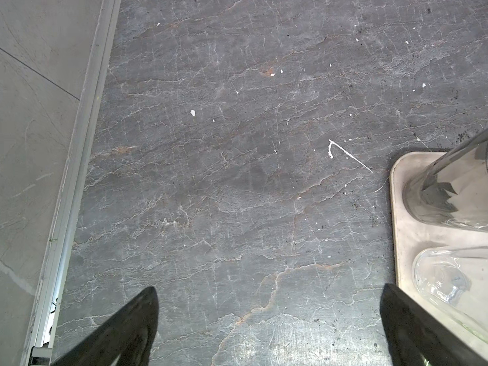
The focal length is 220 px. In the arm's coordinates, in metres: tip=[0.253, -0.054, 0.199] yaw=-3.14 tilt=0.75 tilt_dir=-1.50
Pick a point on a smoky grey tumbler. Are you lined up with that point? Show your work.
Smoky grey tumbler: pixel (469, 177)
Going straight down, the gripper lands at: (278, 262)
Error right in the image: about 0.145 m
Error up in the image: about 0.065 m
Image right, in the arm's axes = (cos(yaw), sin(yaw)) = (cos(-3.14), sin(-3.14)) = (-1.000, -0.002)
Image up, in the arm's axes = (-sin(yaw), cos(yaw)) = (0.002, -1.000)
Move = error right * image right + error up * image up = 0.145 * (-1.000, -0.002) + 0.065 * (0.002, -1.000) = (-0.145, -0.065) m
Target = tip + move = (0.253, -0.054) + (-0.145, -0.065) = (0.108, -0.119) m
Length of the move = sqrt((-0.145)^2 + (-0.065)^2) = 0.159 m
Lined up (within 0.02 m)? 0.159 >= 0.02, so no
